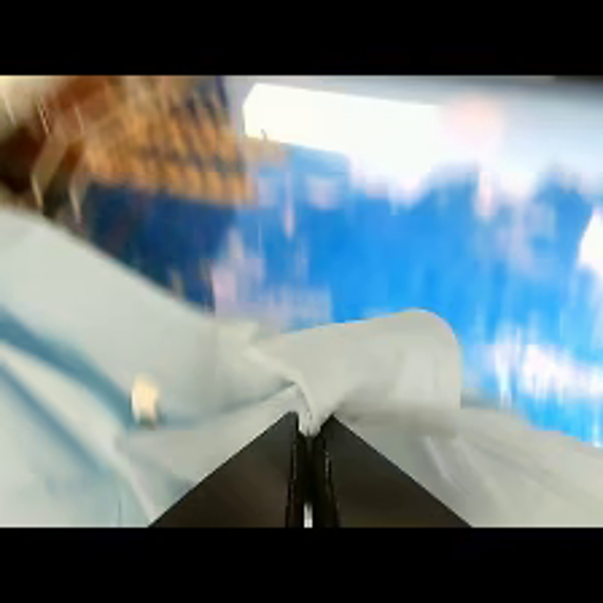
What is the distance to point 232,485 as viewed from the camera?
0.115 metres

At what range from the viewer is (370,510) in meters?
0.107

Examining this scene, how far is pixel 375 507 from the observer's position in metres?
0.107

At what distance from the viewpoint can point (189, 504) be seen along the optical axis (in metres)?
0.107
